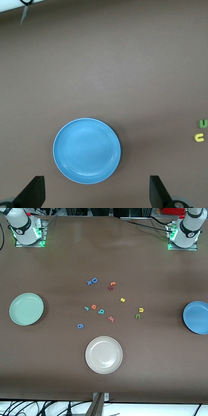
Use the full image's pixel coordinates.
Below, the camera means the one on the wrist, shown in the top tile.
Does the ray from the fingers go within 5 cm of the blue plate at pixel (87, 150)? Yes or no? No
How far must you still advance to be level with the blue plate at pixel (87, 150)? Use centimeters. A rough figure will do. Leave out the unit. 36
